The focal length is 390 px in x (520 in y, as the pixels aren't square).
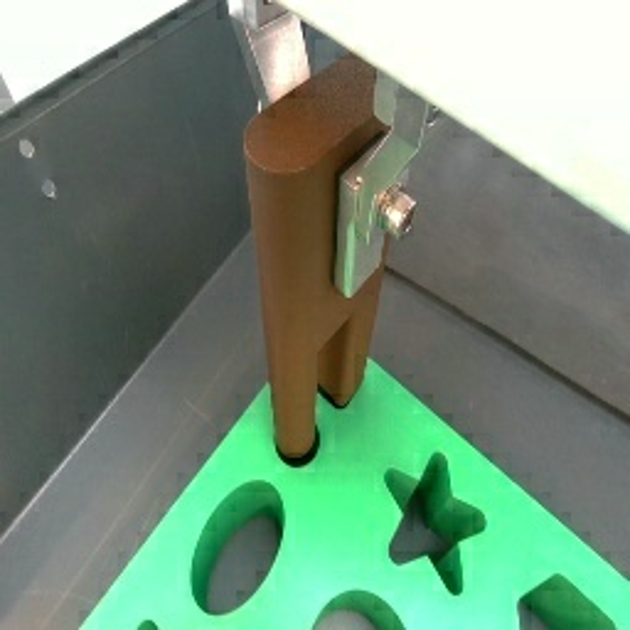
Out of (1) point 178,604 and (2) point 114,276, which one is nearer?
(1) point 178,604

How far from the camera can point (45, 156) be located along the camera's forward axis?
0.22m

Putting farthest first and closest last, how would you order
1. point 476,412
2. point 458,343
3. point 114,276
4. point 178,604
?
point 458,343, point 476,412, point 114,276, point 178,604

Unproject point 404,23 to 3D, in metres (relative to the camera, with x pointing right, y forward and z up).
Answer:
(0.018, 0.070, 0.040)

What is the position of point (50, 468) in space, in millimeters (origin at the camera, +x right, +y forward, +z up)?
(-174, 257, -78)

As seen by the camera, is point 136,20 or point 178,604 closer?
point 178,604

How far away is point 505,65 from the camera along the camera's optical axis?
61mm

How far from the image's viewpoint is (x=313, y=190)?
0.352 feet

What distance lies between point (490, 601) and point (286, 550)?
10.4cm

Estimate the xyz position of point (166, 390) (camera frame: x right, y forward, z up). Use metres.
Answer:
(-0.108, 0.292, -0.043)

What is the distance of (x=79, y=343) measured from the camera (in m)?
0.26

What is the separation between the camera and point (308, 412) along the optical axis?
18.4 cm

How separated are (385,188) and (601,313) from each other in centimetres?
27.2

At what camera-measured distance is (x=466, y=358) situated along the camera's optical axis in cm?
31.7

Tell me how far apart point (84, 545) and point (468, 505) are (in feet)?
0.77

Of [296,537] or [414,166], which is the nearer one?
[296,537]

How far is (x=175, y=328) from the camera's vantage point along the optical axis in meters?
0.32

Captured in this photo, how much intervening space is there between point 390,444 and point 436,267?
0.516ft

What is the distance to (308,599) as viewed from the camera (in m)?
0.19

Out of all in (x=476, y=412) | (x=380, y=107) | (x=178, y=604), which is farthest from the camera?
(x=476, y=412)

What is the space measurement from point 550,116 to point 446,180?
0.29 meters

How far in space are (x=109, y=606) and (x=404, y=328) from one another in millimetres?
250

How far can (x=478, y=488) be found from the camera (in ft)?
0.71
